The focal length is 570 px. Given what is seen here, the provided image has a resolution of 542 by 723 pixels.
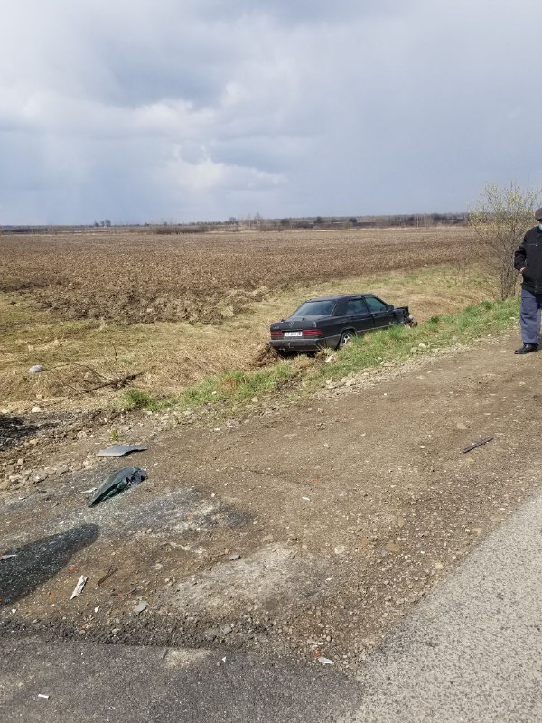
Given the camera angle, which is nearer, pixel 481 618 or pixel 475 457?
pixel 481 618

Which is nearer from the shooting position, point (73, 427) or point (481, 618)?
point (481, 618)

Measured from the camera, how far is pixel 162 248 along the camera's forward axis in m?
65.1

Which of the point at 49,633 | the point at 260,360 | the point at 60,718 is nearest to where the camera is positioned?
the point at 60,718

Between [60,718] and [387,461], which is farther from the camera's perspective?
[387,461]

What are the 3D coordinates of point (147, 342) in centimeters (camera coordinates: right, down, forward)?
(-331, -50, 1537)

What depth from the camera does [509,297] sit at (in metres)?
17.1

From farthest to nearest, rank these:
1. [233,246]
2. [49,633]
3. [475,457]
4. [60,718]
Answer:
[233,246]
[475,457]
[49,633]
[60,718]

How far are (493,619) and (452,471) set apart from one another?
1976mm

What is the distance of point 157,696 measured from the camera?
2.92 meters

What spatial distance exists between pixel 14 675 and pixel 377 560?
7.56ft

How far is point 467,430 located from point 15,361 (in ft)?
34.9

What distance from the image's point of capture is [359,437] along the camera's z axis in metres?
6.12

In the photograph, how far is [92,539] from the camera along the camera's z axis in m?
4.66

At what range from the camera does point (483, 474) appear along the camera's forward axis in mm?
4949

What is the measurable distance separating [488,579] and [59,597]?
285 cm

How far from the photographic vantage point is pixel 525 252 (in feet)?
26.3

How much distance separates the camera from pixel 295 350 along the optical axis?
12.1 m

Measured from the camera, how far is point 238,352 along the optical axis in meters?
14.4

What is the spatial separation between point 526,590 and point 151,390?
27.4 feet

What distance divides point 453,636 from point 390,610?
399 mm

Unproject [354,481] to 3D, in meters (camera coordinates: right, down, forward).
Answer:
(0.75, 1.07, 5.12)

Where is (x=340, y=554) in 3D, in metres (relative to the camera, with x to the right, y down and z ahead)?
(0.49, 1.36, 4.04)
